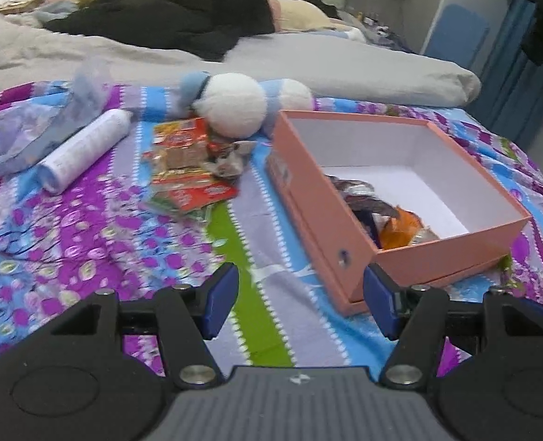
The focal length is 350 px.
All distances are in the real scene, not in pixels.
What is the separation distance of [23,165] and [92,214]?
0.555ft

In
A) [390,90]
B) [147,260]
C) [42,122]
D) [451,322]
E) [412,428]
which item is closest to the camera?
[412,428]

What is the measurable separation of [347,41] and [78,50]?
89.4cm

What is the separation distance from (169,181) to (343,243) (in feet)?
0.92

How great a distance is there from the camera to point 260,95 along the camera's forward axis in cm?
63.9

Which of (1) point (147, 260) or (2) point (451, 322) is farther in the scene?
(1) point (147, 260)

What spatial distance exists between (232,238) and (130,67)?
1.612ft

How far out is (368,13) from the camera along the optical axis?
2053mm

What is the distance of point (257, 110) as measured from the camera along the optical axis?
63.8cm

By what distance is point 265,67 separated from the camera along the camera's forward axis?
83.2cm

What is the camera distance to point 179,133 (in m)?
0.59

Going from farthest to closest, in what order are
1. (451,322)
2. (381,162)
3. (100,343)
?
(381,162) → (451,322) → (100,343)

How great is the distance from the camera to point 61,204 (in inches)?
17.58

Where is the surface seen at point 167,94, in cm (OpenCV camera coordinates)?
(-21.8, -25.2, 66.4)

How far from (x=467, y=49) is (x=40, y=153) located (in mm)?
2081

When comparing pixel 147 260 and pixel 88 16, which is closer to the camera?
pixel 147 260

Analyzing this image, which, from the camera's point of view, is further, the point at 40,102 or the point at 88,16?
the point at 88,16

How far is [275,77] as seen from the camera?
785mm

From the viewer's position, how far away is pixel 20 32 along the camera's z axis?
0.63 meters

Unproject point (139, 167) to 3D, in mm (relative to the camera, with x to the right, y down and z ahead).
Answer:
(-222, -86, 554)

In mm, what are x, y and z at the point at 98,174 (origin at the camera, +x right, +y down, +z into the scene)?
(-286, -70, 524)

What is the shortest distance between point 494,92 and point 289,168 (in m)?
2.52

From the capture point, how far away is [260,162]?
2.054ft
